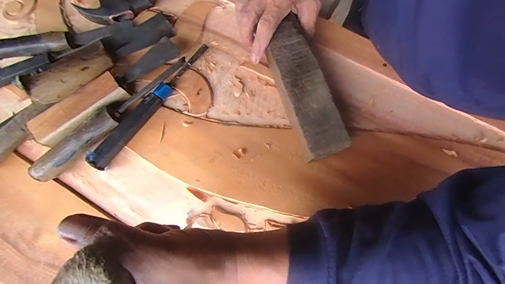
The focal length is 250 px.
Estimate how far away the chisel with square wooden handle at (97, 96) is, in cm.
35.2
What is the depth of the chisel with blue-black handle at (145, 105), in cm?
35.3
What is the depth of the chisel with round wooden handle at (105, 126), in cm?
34.1
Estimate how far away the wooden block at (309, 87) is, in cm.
33.6
